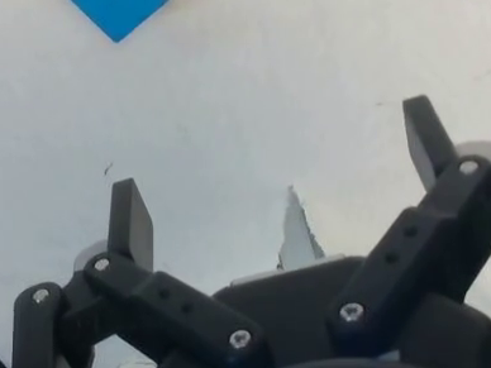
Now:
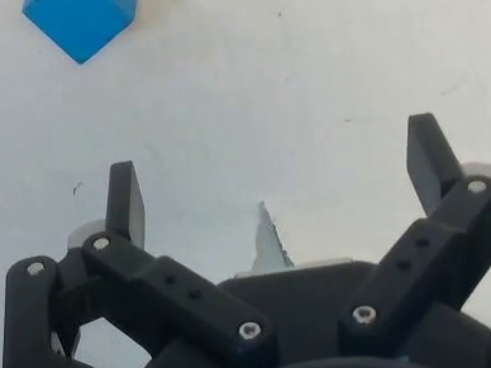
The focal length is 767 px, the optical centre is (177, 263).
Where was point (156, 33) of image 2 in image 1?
[190, 13]
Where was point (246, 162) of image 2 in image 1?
[276, 145]
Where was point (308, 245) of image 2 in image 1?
[335, 230]
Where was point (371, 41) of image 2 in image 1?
[405, 23]
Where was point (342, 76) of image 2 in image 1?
[374, 59]
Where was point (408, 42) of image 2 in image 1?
[441, 25]
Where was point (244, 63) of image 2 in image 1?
[277, 45]
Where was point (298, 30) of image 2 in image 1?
[331, 12]
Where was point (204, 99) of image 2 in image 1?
[236, 80]
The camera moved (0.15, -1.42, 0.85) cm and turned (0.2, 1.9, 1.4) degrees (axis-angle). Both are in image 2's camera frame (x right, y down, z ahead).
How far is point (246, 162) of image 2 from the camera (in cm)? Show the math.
Same point in image 1: (276, 145)
Lens distortion: small
With the camera's turn undone = (276, 145) rotated by (-0.2, -1.9, -1.4) degrees = (247, 146)
Shift in y = 146 - 162 = -16 px
Pixels from centre = 146 - 263 = -117 px
Depth = (focal length * move down - pixels from centre * move ahead) / shift = (767 * (-1.42) - (-117) * 0.85) / (-16) = (-1089.14 - (-99.45)) / (-16) = -989.69 / (-16) = 61.9 cm
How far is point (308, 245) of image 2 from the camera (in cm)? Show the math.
Same point in image 1: (335, 230)
Lens distortion: small
With the camera's turn undone = (335, 230) rotated by (-0.2, -1.9, -1.4) degrees = (308, 229)
Shift in y = 229 - 245 = -16 px
Pixels from centre = 229 - 263 = -34 px
Depth = (focal length * move down - pixels from centre * move ahead) / shift = (767 * (-1.42) - (-34) * 0.85) / (-16) = (-1089.14 - (-28.9)) / (-16) = -1060.24 / (-16) = 66.3 cm
